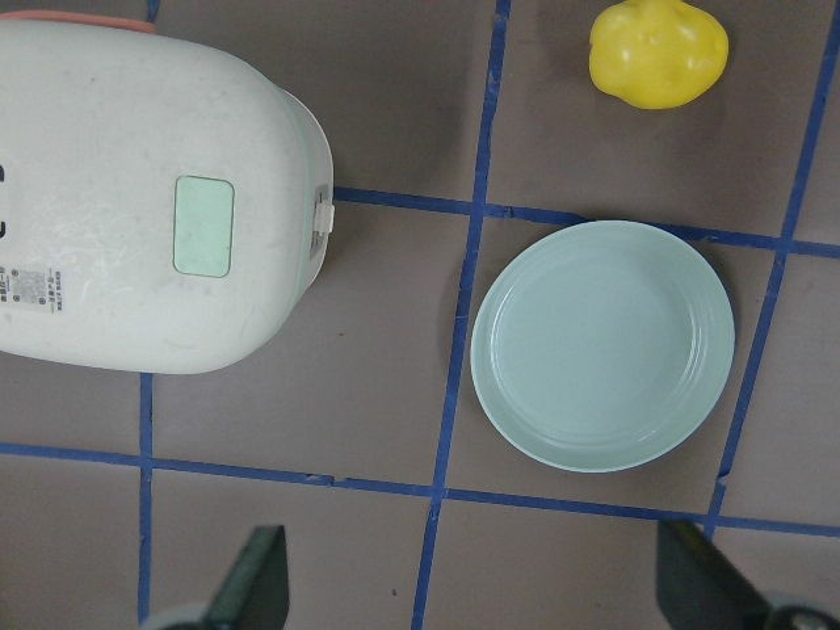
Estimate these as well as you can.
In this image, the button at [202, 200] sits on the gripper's left.
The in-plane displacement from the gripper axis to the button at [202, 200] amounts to 111 millimetres left and 99 millimetres up.
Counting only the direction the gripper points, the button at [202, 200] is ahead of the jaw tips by 121 millimetres.
